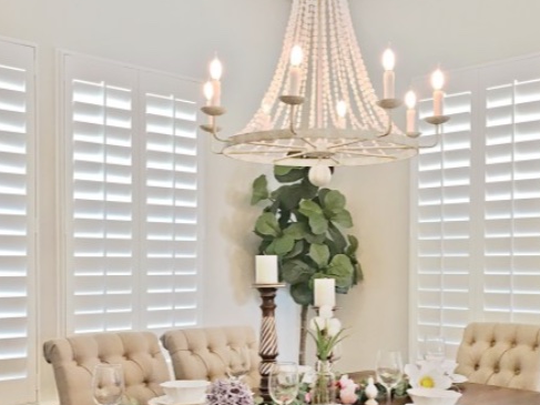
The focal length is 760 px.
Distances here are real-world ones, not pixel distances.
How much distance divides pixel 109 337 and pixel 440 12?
2538mm

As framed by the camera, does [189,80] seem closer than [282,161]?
No

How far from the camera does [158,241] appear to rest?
401cm

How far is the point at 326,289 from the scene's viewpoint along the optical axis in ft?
9.52

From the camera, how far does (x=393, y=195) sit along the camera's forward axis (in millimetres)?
4377

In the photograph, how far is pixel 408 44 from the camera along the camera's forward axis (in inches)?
170

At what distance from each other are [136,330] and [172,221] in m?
0.60

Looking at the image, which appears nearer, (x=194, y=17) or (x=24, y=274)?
(x=24, y=274)

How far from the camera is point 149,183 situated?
3.98 m

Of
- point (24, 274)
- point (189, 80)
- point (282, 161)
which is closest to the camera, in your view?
point (282, 161)

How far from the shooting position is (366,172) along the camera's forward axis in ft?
14.9

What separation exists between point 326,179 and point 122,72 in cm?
127

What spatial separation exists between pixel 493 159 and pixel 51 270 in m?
2.24

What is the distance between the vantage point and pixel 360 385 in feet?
9.09

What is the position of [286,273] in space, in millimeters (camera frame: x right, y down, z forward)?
(96, 403, 4312)

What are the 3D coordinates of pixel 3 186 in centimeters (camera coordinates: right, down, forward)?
(-119, -7, 346)

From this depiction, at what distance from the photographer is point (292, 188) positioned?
4449 mm

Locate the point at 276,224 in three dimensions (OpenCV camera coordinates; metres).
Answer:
(0.04, 0.13, 4.38)

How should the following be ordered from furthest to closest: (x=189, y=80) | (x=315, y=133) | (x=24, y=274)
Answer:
1. (x=189, y=80)
2. (x=24, y=274)
3. (x=315, y=133)

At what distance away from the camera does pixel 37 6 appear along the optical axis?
3631 millimetres

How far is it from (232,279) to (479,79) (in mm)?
1794

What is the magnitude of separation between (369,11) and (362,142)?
7.20 ft
